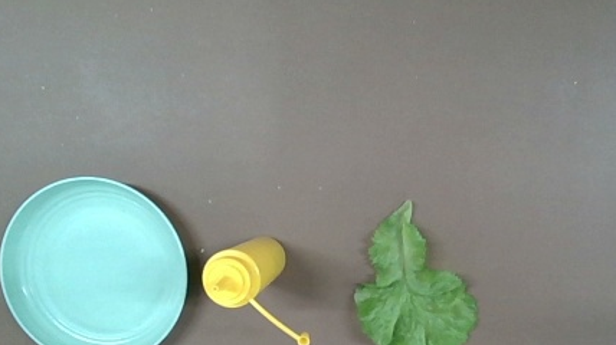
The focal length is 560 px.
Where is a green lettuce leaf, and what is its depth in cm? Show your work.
Pixel: (415, 302)
Endpoints: (360, 322), (438, 270)
Apparent span = √((438 − 360)² + (322 − 270)²) = 94 px
True span ≈ 9.6 cm
Distance = focal length × true span ÷ apparent span = 560 × 9.6 ÷ 94 = 57.2 cm
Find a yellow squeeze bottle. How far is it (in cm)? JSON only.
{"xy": [245, 273], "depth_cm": 43.8}
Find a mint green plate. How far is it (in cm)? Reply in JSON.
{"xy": [95, 270], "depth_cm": 59.1}
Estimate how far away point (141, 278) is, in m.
0.59
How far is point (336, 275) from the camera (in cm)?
58.9
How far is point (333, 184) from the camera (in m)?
0.58
